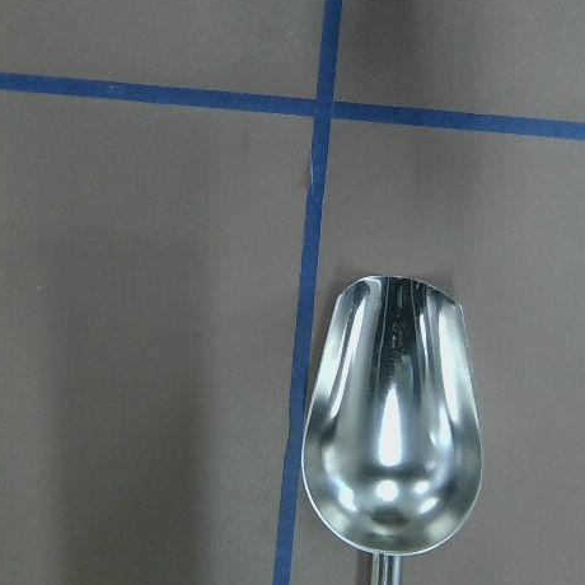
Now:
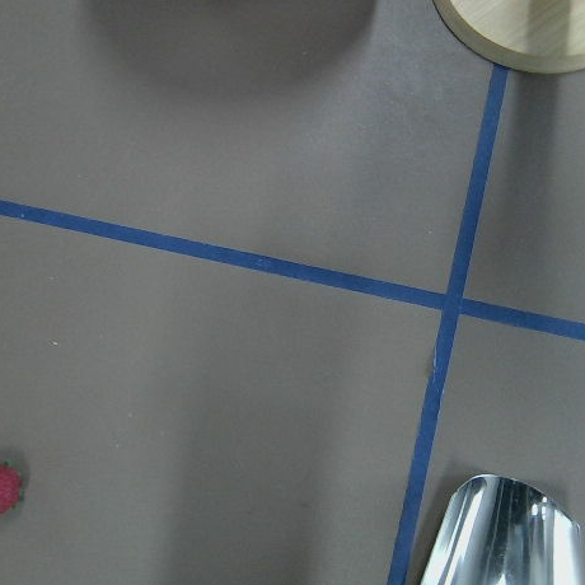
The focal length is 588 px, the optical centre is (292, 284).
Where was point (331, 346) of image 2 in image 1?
[202, 171]
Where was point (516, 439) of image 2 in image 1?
[400, 238]
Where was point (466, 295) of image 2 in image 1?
[336, 97]
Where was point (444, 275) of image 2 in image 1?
[312, 78]
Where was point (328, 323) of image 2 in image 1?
[196, 147]
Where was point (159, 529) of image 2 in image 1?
[54, 383]
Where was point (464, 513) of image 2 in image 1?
[351, 319]
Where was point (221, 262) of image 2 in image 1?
[69, 95]
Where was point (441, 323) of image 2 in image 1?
[314, 130]
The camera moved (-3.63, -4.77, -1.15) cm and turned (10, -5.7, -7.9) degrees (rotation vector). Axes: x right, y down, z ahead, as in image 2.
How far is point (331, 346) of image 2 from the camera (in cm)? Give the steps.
Match in image 1: (202, 171)
Lens distortion: small
Corrected for the turn = (202, 171) rotated by (-10, 5.7, 7.9) degrees = (271, 268)
Parallax in y = 268 - 346 = -78 px
Pixels from centre = 268 - 284 = -16 px
Depth = (focal length * move down - pixels from centre * move ahead) / parallax = (588 * (-4.77) - (-16) * (-1.15)) / (-78) = (-2804.76 - 18.4) / (-78) = -2823.16 / (-78) = 36.2 cm
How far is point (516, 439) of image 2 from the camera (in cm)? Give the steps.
Match in image 1: (400, 238)
Lens distortion: small
Corrected for the turn = (400, 238) rotated by (-10, 5.7, 7.9) degrees = (461, 361)
Parallax in y = 361 - 439 = -78 px
Pixels from centre = 361 - 284 = 77 px
Depth = (focal length * move down - pixels from centre * move ahead) / parallax = (588 * (-4.77) - 77 * (-1.15)) / (-78) = (-2804.76 - (-88.55)) / (-78) = -2716.21 / (-78) = 34.8 cm
